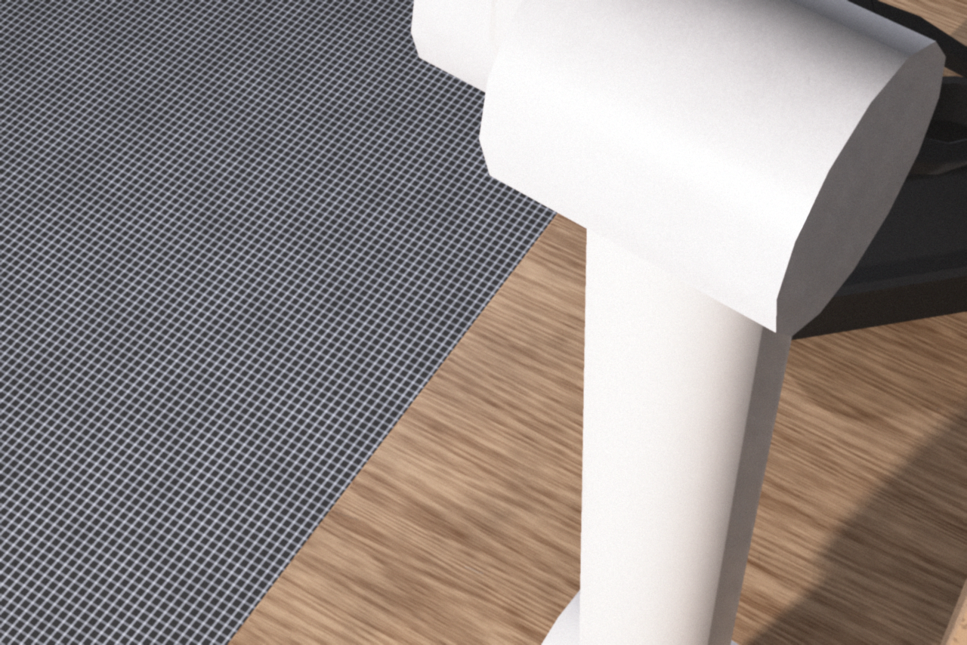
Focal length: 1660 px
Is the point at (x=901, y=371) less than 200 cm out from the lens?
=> Yes.
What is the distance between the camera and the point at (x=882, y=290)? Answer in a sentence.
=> The estimated depth of the point at (x=882, y=290) from the camera is 103.5 cm.
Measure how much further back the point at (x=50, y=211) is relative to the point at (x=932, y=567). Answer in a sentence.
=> Measured from the camera, the point at (x=50, y=211) sits behind the point at (x=932, y=567) by 140.0 cm.
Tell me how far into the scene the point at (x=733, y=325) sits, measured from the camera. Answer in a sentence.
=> The image puts the point at (x=733, y=325) at a depth of 45.4 cm.
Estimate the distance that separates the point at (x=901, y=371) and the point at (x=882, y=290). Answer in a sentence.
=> Going straight from the point at (x=901, y=371) to the point at (x=882, y=290) covers 5.4 cm.
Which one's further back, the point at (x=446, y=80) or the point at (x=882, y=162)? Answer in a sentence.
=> Between the point at (x=446, y=80) and the point at (x=882, y=162), the object deeper in the scene is the point at (x=446, y=80).
